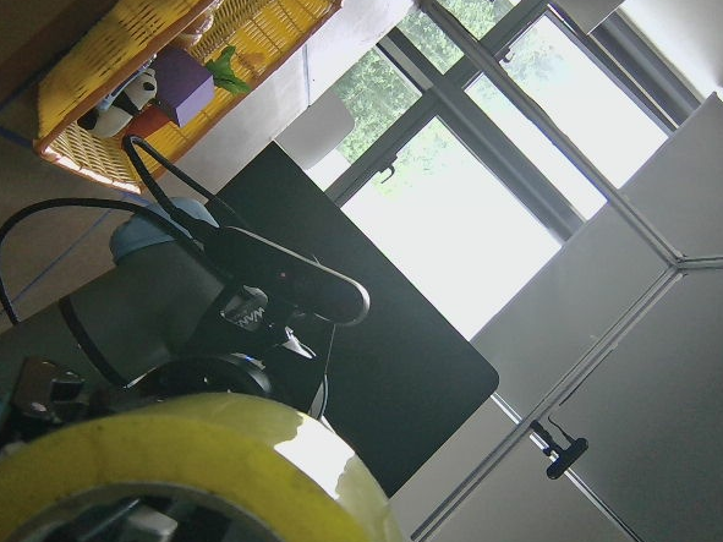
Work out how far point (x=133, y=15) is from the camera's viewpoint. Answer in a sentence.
In camera coordinates, point (x=133, y=15) has a depth of 52.8 cm.

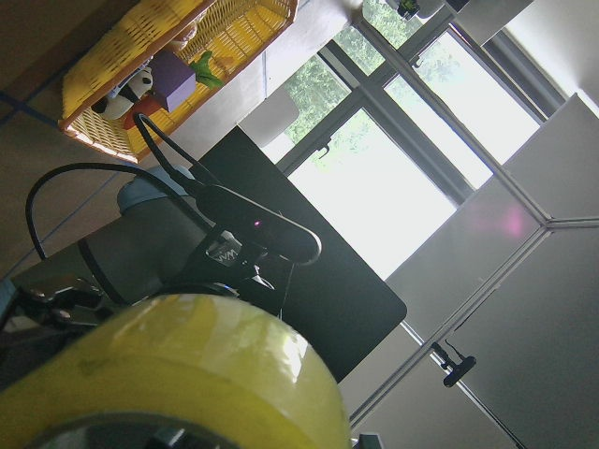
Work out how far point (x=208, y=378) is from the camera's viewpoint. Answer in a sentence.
In camera coordinates, point (x=208, y=378) has a depth of 16.3 cm.

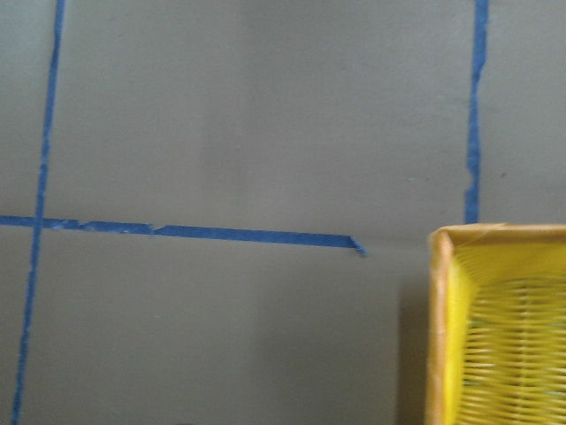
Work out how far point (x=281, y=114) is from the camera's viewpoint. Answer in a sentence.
In camera coordinates, point (x=281, y=114) has a depth of 35.7 cm.

